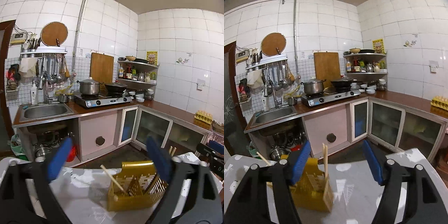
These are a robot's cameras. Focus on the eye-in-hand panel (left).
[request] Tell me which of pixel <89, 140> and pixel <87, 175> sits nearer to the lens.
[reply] Pixel <87, 175>.
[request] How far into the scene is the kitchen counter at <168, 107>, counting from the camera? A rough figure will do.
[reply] ~1.5 meters.
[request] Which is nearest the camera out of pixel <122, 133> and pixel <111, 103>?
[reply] Pixel <111, 103>.
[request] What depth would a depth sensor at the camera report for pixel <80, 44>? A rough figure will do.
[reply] ~1.2 meters.
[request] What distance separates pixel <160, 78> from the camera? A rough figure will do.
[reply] ~1.7 meters.
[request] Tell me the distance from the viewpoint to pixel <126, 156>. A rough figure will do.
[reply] ~1.5 meters.
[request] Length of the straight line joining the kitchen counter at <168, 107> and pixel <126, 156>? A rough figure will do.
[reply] ~1.0 meters.
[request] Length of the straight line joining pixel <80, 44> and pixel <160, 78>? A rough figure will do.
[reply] ~1.4 meters.
